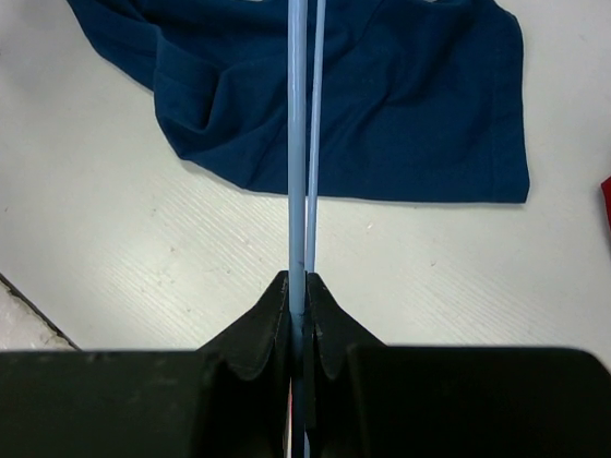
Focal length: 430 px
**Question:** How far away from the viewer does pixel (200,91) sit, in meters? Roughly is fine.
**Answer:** 0.33 m

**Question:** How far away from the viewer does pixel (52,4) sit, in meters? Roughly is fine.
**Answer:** 0.37 m

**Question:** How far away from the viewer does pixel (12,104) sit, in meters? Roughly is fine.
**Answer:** 0.36 m

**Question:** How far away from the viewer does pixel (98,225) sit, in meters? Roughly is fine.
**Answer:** 0.34 m

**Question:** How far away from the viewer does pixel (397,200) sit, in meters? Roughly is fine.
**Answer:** 0.32 m

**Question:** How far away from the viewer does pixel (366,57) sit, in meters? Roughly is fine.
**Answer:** 0.33 m

